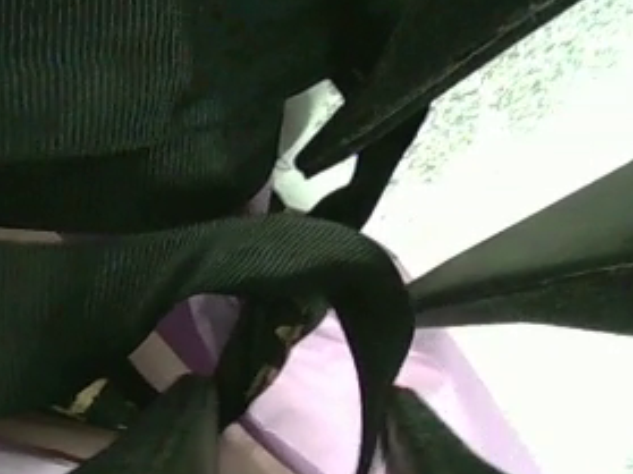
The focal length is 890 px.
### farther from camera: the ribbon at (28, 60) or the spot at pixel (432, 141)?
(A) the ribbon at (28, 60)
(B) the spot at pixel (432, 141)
B

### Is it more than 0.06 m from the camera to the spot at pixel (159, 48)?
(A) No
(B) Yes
B

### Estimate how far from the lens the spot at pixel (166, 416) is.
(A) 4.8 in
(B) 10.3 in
A

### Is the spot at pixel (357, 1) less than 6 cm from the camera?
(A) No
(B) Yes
A

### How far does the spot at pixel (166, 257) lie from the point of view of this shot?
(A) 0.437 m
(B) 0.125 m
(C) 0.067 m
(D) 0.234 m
B

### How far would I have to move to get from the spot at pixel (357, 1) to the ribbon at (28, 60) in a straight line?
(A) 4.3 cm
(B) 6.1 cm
B

